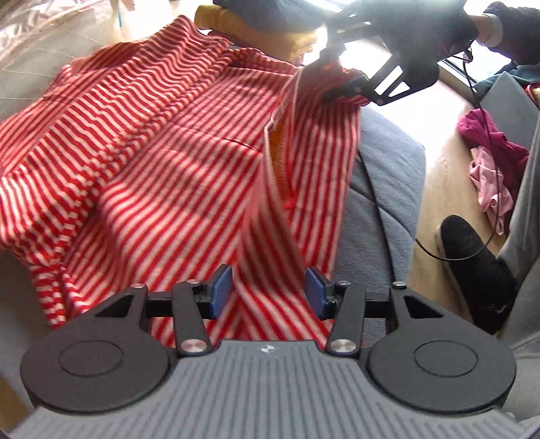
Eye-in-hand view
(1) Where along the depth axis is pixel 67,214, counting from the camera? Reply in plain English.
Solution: Depth: 5.8 in.
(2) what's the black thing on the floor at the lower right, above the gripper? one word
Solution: Shoe
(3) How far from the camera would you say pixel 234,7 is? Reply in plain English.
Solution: Looks like 14.2 in.
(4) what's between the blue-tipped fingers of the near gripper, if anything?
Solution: red and white striped cloth
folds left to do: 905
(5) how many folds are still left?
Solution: There are 905 folds left.
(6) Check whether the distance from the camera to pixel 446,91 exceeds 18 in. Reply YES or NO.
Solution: YES
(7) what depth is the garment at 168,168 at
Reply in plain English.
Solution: 8.4 in from the camera.
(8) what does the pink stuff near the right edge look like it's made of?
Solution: It looks like soft fabric.
